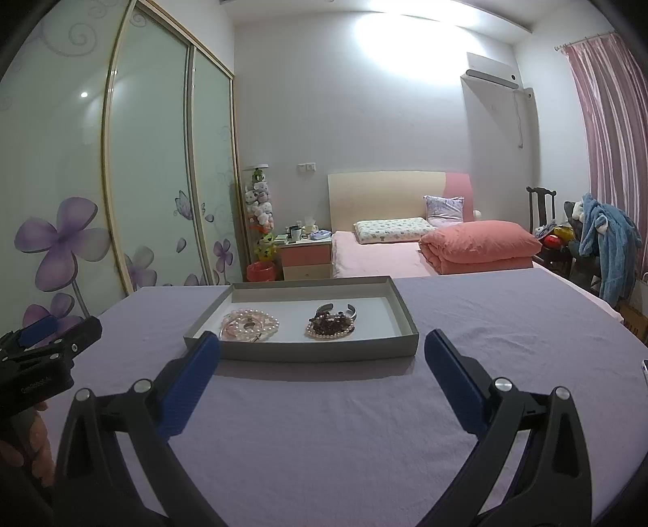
Question: Find the real distance, not the image one, between pixel x=360, y=122 and pixel x=247, y=196. Use m.
Answer: 1.3

Question: quick q: the bed @ x=385, y=251 under 3 m from the cam? (yes/no)
Answer: Yes

Question: Which one's nearer, the nightstand @ x=306, y=256 or the folded quilt @ x=478, y=247?
Answer: folded quilt

Question: How far is the nightstand @ x=306, y=256 away from the bed @ x=385, y=251? Use m.
Answer: 0.7

